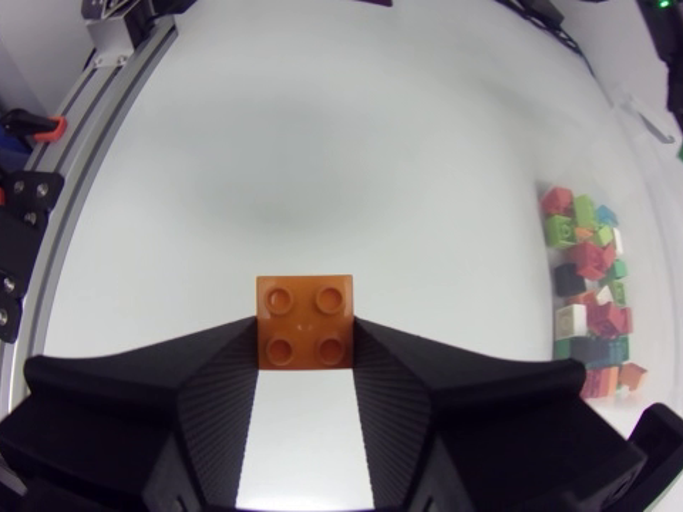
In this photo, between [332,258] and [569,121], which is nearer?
[332,258]

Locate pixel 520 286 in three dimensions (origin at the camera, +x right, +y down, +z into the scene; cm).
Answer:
(17.9, 3.2, 28.8)

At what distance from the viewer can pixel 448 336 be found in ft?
0.85

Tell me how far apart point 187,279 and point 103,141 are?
179mm

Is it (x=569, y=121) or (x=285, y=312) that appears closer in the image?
(x=285, y=312)

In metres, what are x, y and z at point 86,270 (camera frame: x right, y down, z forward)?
(-0.224, 0.017, 0.221)

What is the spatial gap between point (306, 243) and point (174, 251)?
0.11 metres

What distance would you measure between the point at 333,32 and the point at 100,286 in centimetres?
42.7

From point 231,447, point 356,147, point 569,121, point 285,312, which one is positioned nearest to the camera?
point 231,447

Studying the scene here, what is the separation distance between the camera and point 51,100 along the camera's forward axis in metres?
0.32

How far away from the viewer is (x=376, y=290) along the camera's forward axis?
0.861 ft

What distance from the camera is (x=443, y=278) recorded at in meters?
0.28

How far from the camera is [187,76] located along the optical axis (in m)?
0.31

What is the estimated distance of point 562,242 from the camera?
280mm

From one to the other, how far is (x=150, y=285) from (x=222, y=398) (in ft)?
0.70

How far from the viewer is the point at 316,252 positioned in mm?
265

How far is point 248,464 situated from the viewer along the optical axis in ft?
0.66

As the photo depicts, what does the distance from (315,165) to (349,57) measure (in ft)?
0.61

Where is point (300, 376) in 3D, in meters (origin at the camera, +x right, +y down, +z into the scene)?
(-0.029, 0.091, 0.231)

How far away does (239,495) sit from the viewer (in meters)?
0.19

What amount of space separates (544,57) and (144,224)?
0.77 metres

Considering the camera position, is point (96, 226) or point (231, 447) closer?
point (231, 447)

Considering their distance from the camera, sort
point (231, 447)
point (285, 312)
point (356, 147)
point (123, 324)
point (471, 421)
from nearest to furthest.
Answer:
point (471, 421), point (231, 447), point (285, 312), point (123, 324), point (356, 147)
